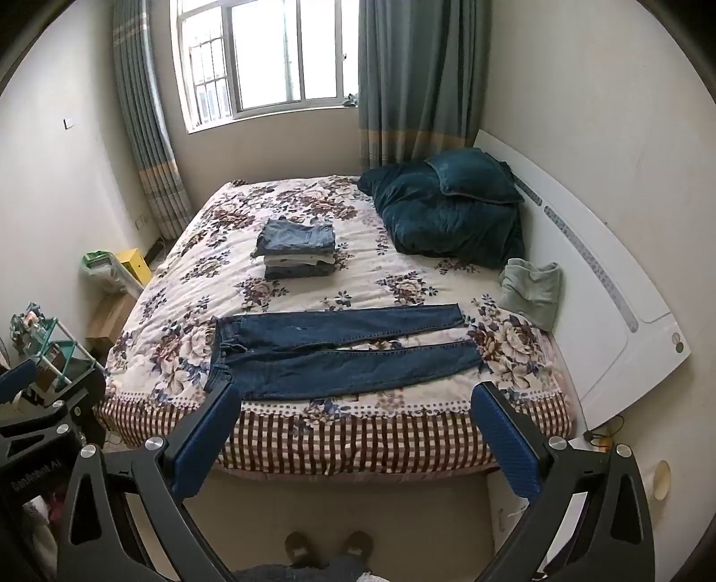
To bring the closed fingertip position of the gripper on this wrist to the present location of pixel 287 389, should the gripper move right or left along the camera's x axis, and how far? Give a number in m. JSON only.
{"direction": "left", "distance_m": 0.210}

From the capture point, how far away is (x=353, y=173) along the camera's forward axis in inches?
78.06

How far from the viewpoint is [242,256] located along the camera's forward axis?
1.229 metres

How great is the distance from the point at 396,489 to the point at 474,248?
1.117m

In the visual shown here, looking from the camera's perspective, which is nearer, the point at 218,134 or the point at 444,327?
the point at 444,327

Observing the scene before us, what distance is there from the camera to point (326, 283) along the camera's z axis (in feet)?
3.647

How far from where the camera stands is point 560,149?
2.679 feet

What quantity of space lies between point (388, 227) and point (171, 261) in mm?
1202

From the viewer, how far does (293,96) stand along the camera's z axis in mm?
1642

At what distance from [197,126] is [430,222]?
2.123m

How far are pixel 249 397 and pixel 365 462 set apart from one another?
393 millimetres

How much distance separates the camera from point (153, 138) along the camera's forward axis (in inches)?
57.35

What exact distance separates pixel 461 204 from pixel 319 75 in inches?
60.32

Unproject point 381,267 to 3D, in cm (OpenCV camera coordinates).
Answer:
(11.0, -16.5, 118.4)

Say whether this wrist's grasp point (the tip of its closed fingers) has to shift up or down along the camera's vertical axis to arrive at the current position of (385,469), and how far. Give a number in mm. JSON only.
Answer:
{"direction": "down", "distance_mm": 417}

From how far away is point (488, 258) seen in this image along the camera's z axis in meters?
1.147

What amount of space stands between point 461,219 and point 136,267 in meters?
2.190

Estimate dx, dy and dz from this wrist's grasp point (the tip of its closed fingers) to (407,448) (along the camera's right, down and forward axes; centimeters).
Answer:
(13.8, 35.5, 54.2)

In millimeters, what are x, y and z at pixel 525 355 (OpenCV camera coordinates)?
(626, 187, 869)

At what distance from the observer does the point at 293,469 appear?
2.161 feet

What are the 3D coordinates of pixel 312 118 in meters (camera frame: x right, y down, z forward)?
(-0.320, -1.356, 1.655)

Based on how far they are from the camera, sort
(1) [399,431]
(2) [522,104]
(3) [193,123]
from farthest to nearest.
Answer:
(3) [193,123] > (2) [522,104] > (1) [399,431]

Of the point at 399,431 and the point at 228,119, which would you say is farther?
the point at 228,119

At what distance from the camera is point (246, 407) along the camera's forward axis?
0.739 metres

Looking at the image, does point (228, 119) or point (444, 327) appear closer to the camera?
point (444, 327)

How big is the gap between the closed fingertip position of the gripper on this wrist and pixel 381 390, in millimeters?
715

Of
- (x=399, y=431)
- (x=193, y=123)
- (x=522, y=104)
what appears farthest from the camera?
(x=193, y=123)
